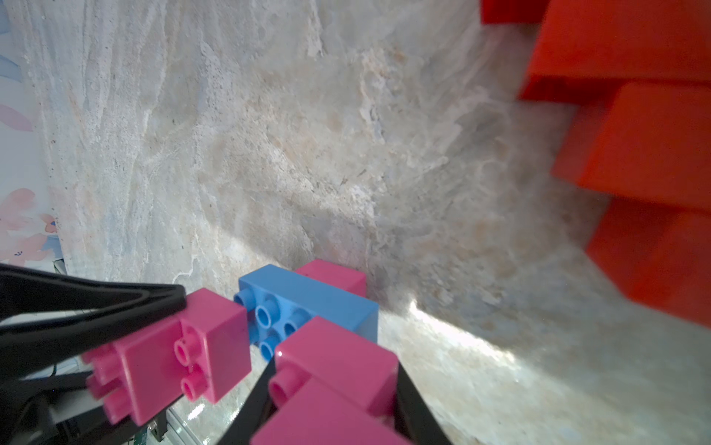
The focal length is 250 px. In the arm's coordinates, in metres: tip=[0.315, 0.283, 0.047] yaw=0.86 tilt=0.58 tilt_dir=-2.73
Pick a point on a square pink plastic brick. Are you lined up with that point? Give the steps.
Square pink plastic brick: pixel (324, 353)
Going straight down, the gripper lands at: (377, 317)
Error right in the picture ≈ 0.004 m
Error up in the picture ≈ 0.021 m, ignoring height (the point only appears below the landing spot because of the viewpoint)
Picture right, in the arm's axes = (cos(yaw), sin(yaw)) = (cos(0.86), sin(0.86)) = (0.652, 0.758)
Picture up, in the arm's axes = (-sin(yaw), cos(yaw)) = (-0.758, 0.652)
Move = error right · picture right + error up · picture up = 0.004 · (0.652, 0.758) + 0.021 · (-0.758, 0.652) = (-0.013, 0.017) m
New position = tip + move = (0.315, 0.283) + (-0.013, 0.017) = (0.302, 0.300) m
Length of the move = √((-0.013)² + 0.017²) = 0.021 m
Lined up (within 0.02 m)? 0.021 ≥ 0.02, so no
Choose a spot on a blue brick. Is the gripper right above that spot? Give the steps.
Blue brick: pixel (280, 295)
Going straight down, the gripper lands at: (377, 317)
Error right in the picture ≈ -0.028 m
Error up in the picture ≈ 0.021 m
Picture right, in the arm's axes = (cos(yaw), sin(yaw)) = (cos(0.86), sin(0.86)) = (0.652, 0.758)
Picture up, in the arm's axes = (-sin(yaw), cos(yaw)) = (-0.758, 0.652)
Move = error right · picture right + error up · picture up = -0.028 · (0.652, 0.758) + 0.021 · (-0.758, 0.652) = (-0.034, -0.008) m
New position = tip + move = (0.315, 0.283) + (-0.034, -0.008) = (0.281, 0.275) m
Length of the move = √((-0.034)² + (-0.008)²) = 0.035 m
Lined up (within 0.02 m)? 0.035 ≥ 0.02, so no
